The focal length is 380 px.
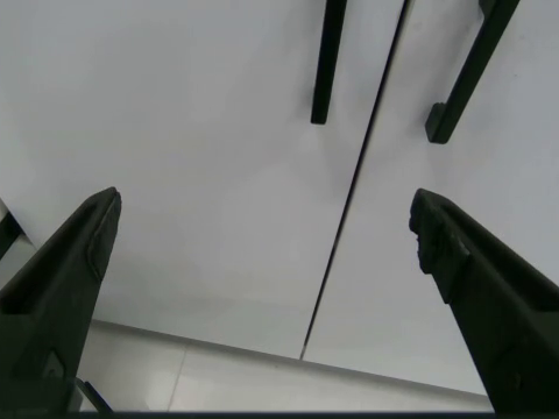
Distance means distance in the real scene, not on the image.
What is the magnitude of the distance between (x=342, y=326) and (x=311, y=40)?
39.9 cm

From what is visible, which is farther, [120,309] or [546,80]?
[120,309]

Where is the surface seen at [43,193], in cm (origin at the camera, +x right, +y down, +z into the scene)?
(-25.9, -1.7, 39.1)

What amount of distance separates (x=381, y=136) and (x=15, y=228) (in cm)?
46.0

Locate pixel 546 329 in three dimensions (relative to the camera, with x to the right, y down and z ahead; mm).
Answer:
(50, 23, 77)

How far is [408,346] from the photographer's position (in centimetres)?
55.1

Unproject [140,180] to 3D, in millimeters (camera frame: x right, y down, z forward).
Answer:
(-136, -28, 358)

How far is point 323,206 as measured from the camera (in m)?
0.36

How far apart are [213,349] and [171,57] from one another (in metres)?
0.60

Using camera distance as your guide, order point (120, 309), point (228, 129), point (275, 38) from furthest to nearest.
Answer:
point (120, 309), point (228, 129), point (275, 38)

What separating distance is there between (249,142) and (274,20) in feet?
0.33

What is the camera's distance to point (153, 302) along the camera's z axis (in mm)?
552

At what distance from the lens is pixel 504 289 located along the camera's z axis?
86 millimetres

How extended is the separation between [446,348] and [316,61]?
0.46 meters

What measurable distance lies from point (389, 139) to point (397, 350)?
384mm

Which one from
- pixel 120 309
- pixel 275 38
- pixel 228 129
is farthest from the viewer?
pixel 120 309

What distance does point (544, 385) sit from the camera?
7.4 centimetres

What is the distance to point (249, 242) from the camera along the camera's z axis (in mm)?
411

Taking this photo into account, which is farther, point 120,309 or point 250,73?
point 120,309

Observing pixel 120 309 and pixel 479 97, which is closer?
pixel 479 97

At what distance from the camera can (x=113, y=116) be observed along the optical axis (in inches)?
11.90

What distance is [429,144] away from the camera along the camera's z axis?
0.30 meters

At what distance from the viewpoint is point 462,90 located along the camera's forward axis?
0.24 metres
